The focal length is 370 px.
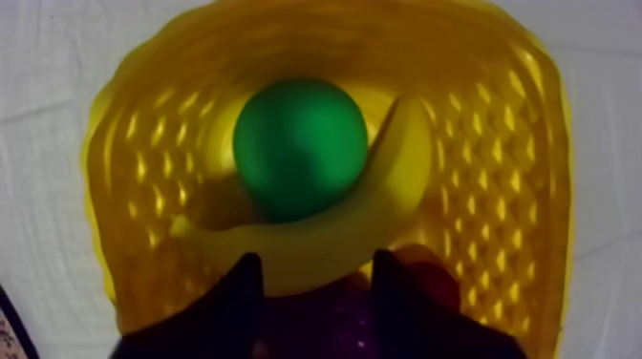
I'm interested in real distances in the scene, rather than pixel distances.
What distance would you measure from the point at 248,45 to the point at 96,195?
78 millimetres

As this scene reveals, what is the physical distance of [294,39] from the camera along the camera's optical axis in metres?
0.140

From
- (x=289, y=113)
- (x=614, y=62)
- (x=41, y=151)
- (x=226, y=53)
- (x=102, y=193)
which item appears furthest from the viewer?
(x=614, y=62)

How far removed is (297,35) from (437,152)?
0.383ft

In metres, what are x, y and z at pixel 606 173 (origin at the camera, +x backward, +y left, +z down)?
(-0.257, -0.237, -0.007)

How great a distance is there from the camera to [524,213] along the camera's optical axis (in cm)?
16.3

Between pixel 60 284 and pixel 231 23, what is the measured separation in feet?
0.700

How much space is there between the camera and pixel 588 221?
258 millimetres

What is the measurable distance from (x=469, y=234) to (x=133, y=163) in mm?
177

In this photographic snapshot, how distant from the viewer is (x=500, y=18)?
12.1cm

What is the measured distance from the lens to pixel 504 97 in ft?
0.525

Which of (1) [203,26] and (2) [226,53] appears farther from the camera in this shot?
(2) [226,53]

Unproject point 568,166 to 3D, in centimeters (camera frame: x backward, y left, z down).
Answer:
(-13.4, -10.0, -0.6)

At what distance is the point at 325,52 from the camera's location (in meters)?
0.156

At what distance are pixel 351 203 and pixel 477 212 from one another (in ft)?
0.248

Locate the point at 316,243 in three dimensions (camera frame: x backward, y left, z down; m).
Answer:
(-0.166, 0.007, 0.028)

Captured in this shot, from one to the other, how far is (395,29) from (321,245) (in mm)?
100

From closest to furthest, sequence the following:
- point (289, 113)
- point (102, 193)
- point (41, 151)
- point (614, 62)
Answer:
point (102, 193) → point (289, 113) → point (41, 151) → point (614, 62)

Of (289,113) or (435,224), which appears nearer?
(289,113)

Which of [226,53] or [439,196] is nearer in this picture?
[226,53]

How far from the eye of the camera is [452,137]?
0.672 ft

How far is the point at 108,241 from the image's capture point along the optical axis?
0.105 m

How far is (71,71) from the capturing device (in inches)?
7.43
